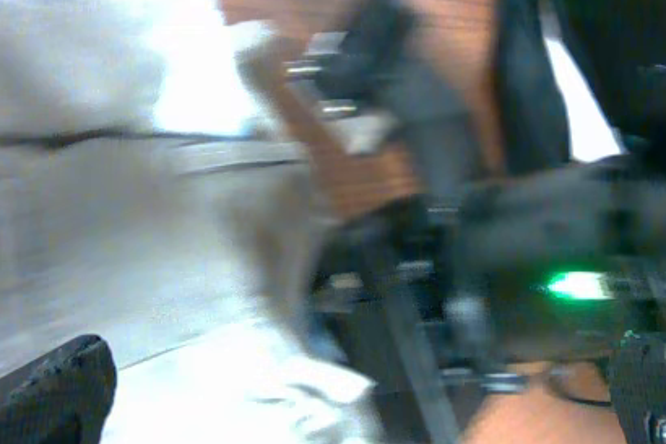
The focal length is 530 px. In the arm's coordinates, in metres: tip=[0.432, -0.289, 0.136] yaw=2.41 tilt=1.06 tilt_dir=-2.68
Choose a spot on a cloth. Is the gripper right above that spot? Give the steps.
Cloth: pixel (38, 233)
Going straight down, the gripper lands at: (159, 408)
Gap right in the image ≈ -0.057 m
Gap up in the image ≈ 0.059 m
Image right, in the arm's axes = (cos(yaw), sin(yaw)) = (cos(2.41), sin(2.41)) = (-0.744, 0.668)
Image up, in the arm's axes = (-sin(yaw), cos(yaw)) = (-0.668, -0.744)
Move = gap right · image right + gap up · image up = -0.057 · (-0.744, 0.668) + 0.059 · (-0.668, -0.744) = (0.003, -0.082) m
Target = tip + move = (0.432, -0.289) + (0.003, -0.082) = (0.435, -0.371) m
Distance to move = √(0.003² + (-0.082)²) = 0.082 m
Lined up (within 0.02 m)? 0.082 ≥ 0.02, so no
